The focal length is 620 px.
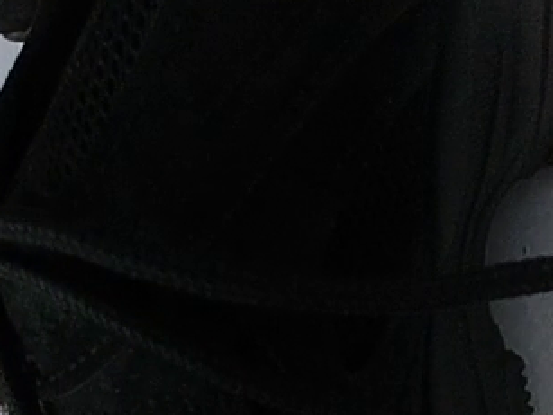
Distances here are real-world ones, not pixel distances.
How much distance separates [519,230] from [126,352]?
0.277 ft

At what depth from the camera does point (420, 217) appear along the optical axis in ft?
0.299

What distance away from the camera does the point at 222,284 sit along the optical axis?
7.0cm

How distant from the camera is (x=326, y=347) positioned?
0.085 m

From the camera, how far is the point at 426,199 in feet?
0.297

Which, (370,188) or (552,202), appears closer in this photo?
(370,188)

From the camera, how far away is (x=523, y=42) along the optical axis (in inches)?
3.51

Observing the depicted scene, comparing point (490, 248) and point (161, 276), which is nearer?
point (161, 276)

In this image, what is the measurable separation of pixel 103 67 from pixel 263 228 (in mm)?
30

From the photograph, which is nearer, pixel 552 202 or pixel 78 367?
pixel 78 367

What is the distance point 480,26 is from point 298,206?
37mm

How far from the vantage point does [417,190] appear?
0.294 ft

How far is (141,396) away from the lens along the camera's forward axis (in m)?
0.080

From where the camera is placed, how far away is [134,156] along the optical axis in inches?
2.97

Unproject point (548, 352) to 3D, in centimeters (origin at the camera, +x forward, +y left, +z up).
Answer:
(11.5, -5.5, -2.9)

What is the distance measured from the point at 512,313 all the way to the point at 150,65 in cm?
9.1

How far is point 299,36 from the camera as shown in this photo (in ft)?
0.248

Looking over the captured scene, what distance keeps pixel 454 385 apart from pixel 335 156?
0.151 feet

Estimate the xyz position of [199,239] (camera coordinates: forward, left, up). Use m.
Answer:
(0.080, 0.010, -0.004)

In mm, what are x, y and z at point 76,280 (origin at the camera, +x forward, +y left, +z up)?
(75, 25, -9)
